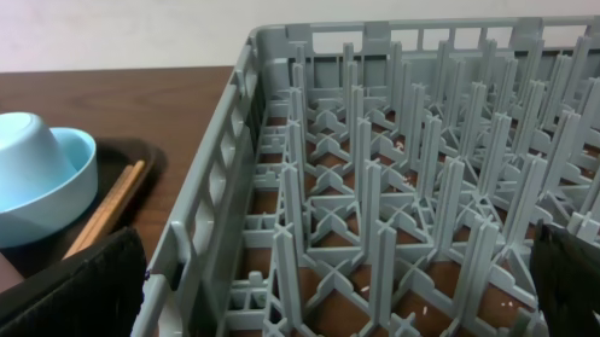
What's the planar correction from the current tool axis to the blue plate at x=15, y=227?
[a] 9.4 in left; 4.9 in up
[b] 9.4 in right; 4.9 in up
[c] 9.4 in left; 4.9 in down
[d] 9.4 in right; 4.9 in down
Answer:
c
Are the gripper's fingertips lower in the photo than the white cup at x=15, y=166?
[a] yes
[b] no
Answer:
a
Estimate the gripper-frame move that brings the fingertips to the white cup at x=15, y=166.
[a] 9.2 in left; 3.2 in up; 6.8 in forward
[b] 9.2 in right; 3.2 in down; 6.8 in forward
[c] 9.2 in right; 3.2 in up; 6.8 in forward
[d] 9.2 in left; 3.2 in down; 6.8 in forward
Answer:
d
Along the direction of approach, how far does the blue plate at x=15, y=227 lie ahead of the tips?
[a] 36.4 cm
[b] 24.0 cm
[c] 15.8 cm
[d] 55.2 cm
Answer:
c
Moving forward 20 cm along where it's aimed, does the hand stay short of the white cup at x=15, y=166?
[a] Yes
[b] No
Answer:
b
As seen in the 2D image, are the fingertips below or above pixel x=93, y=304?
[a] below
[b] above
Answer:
b
